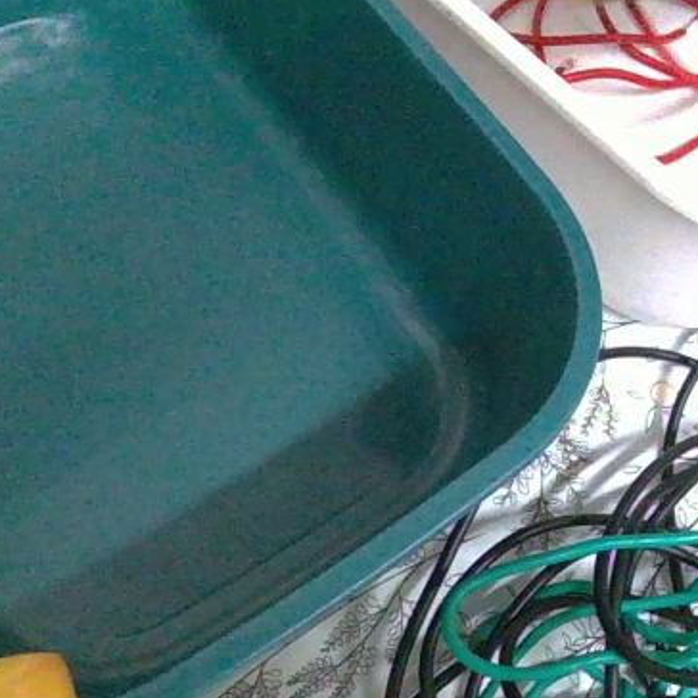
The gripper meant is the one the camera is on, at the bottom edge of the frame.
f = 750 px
Would a 5.7 centimeters advance of the TCP along its approach vector fall short of the teal tray at (194, 296)? (Y/N) -> Y
Looking at the image, how far left or right of the fingertips is the teal tray at (194, 296) (centimeters)? A rough figure will do. -> 7 to the left
From the gripper's perspective, how far above or below its aim is the teal tray at (194, 296) (centimeters)? A rough figure will do. -> 1 up
